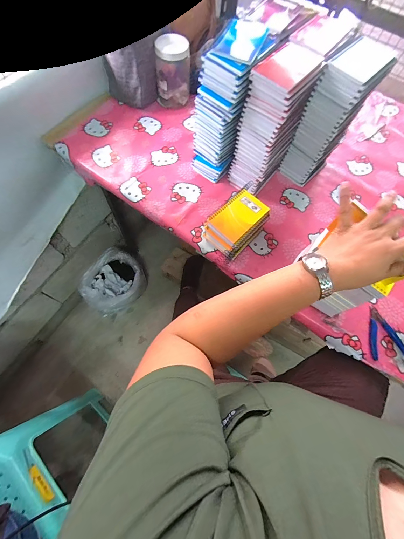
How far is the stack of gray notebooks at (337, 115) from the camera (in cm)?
59.8
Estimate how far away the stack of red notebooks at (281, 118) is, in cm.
58.0
